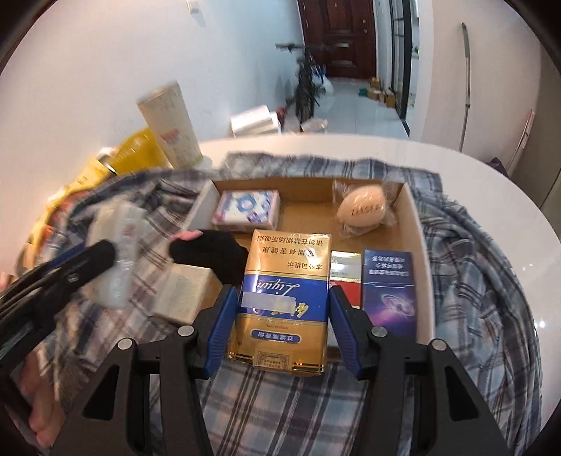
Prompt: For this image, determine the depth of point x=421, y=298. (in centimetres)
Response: 14.8

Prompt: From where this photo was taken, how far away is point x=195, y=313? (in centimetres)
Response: 14.9

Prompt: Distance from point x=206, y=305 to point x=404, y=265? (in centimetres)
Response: 17.9

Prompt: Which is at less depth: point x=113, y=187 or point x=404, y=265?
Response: point x=404, y=265

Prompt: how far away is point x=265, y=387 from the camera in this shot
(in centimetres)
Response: 15.3

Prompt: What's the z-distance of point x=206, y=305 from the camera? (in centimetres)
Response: 16.4

